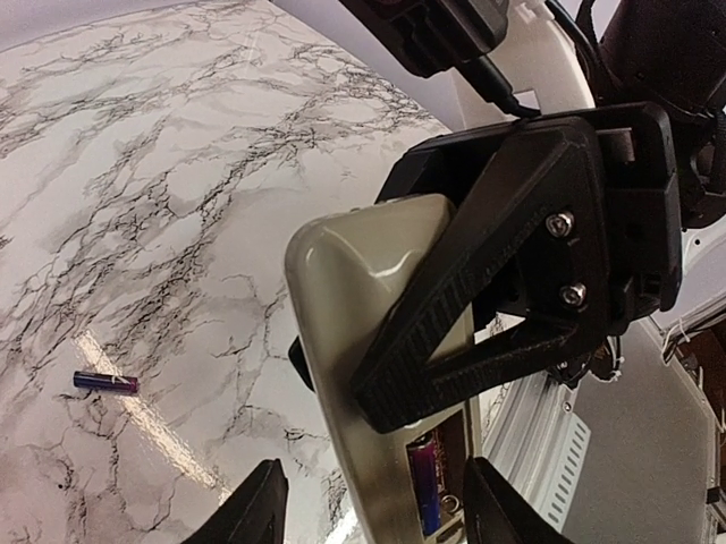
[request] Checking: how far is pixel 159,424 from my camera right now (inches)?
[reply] 8.0 in
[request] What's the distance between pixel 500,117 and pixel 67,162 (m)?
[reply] 0.344 m
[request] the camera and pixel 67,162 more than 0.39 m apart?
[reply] No
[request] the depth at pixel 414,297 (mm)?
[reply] 79 mm
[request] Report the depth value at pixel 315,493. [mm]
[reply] 221 mm
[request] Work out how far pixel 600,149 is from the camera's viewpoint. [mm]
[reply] 88 mm
